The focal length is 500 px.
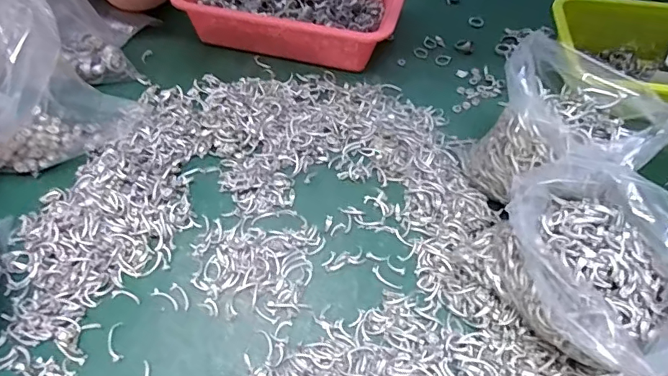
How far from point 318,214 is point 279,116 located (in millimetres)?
145

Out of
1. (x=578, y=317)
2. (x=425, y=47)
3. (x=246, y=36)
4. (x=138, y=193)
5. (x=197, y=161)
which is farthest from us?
(x=425, y=47)

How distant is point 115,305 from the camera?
44.8 cm

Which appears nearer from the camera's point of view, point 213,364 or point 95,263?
point 213,364

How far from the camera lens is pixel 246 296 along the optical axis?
0.459 metres

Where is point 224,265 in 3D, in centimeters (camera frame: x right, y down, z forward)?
(-10.7, 7.5, 47.8)

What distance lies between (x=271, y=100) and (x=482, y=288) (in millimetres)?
327

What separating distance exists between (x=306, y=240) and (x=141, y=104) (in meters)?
0.286

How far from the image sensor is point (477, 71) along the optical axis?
2.277 feet

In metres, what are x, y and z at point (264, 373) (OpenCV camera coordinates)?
(-0.058, 0.154, 0.415)

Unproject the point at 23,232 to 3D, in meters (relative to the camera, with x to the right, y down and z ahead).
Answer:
(-0.313, 0.045, 0.485)

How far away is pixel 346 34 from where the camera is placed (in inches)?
25.59

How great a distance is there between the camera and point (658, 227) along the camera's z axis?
387 mm

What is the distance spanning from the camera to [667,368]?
1.072 feet

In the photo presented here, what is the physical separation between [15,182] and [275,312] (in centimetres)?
33.4

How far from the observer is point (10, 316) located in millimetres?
426

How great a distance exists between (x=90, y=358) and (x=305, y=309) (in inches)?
7.42

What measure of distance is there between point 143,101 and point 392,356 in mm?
428

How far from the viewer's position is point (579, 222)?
400 mm

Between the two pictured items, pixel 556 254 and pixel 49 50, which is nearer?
pixel 556 254

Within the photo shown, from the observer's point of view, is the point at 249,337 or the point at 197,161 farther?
the point at 197,161

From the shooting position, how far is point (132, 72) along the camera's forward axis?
64.2cm

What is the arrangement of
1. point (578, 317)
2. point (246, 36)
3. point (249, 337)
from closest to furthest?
point (578, 317), point (249, 337), point (246, 36)
